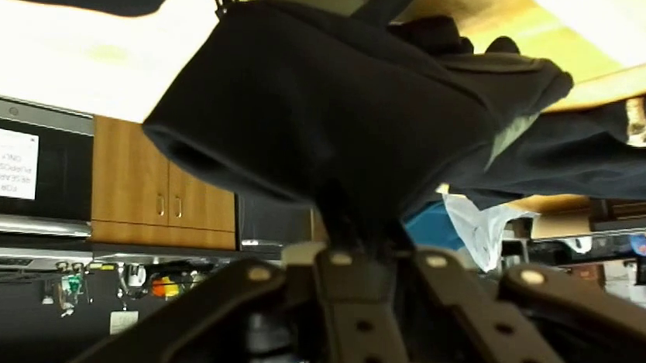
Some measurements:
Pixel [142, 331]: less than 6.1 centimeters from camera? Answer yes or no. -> No
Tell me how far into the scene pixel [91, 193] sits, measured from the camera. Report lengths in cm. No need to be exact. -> Estimated at 258 centimeters.
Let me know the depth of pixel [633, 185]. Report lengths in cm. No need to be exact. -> The camera is 60 centimeters from pixel [633, 185].
